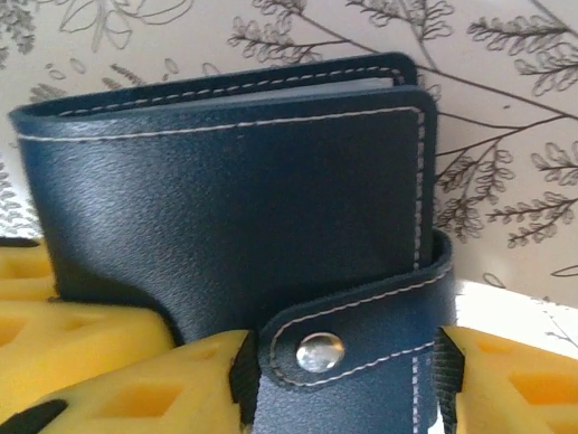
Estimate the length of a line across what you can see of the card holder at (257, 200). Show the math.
Real size ≈ 8.0 cm
Edge pixels: (62, 296), (449, 244)
Apparent size = sqrt((449 - 62)^2 + (296 - 244)^2) = 390 px
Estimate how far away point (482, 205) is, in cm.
9.9
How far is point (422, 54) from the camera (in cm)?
9.2
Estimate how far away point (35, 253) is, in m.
0.10
